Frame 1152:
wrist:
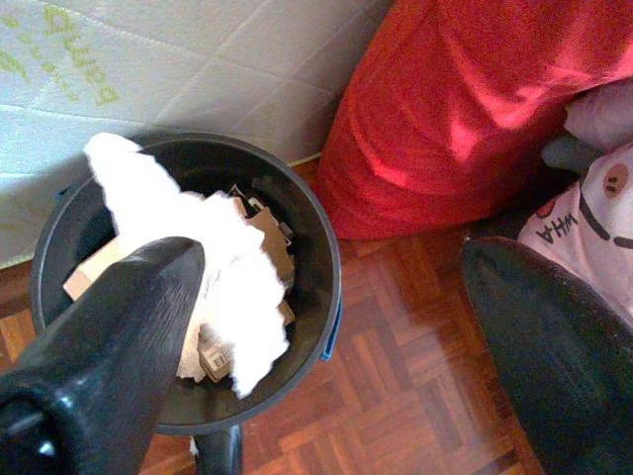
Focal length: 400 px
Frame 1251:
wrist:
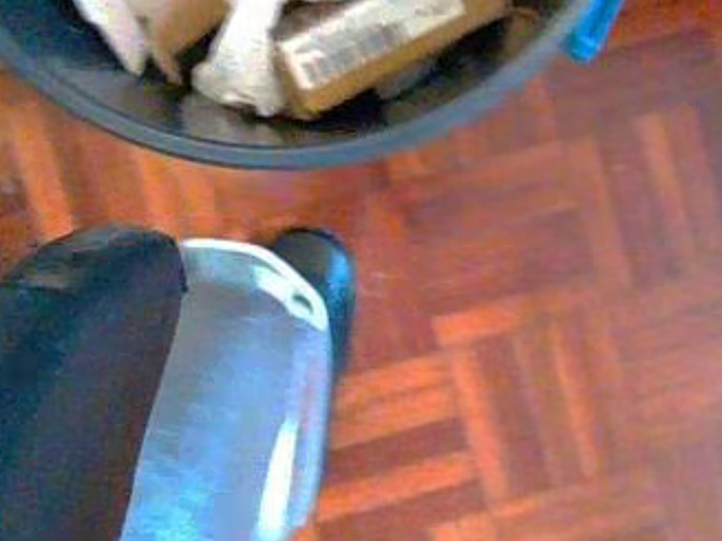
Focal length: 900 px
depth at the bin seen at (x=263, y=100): 46 cm.
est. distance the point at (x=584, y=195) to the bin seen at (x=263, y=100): 27 cm.
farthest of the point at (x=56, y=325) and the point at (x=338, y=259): The point at (x=338, y=259).
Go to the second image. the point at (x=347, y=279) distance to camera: 64 cm.
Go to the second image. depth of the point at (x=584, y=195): 63 cm.
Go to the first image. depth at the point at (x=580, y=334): 6 cm.
